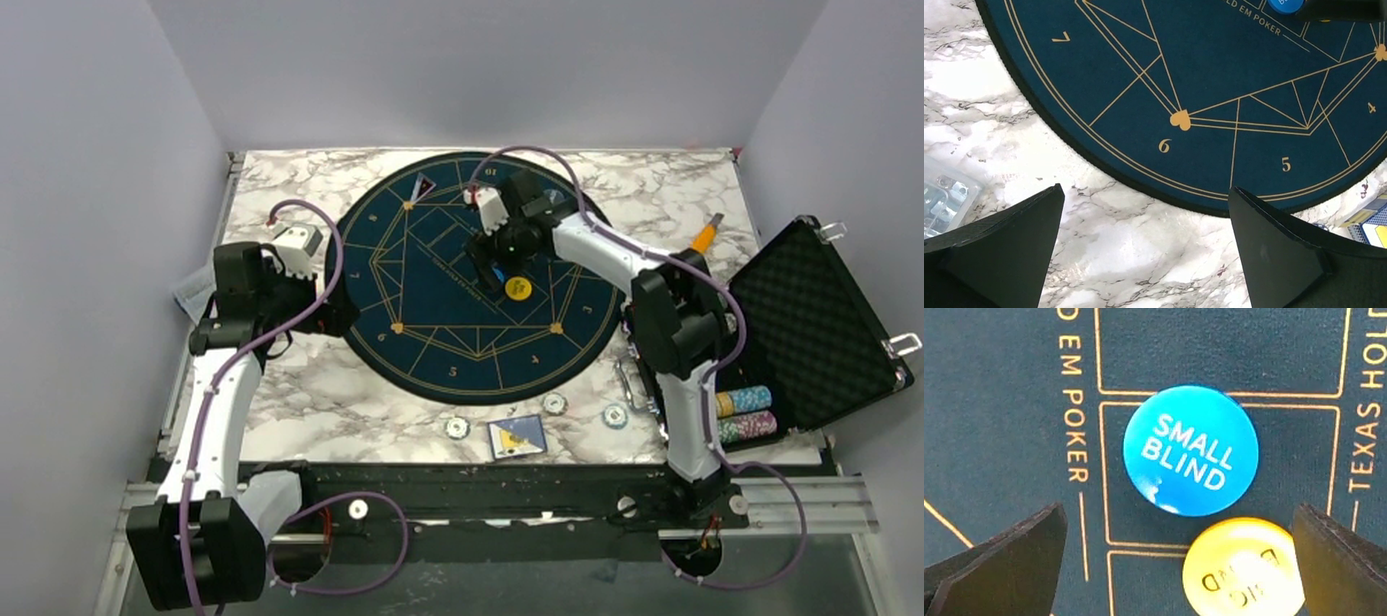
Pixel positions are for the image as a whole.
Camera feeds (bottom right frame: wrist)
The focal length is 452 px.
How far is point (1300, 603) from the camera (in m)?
0.182
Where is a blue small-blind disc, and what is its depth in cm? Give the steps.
Pixel: (1192, 451)
Opposite edges: (1123, 451), (1259, 451)
Apparent size = 1259 - 1123 = 136 px
Actual size ≈ 5.0 cm
Distance = focal length * actual size / apparent size = 452 * 5.0 / 136 = 16.6 cm
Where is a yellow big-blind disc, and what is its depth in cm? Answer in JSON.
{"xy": [1243, 574], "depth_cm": 17.9}
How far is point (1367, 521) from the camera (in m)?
0.174
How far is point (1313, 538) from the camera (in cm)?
11.9
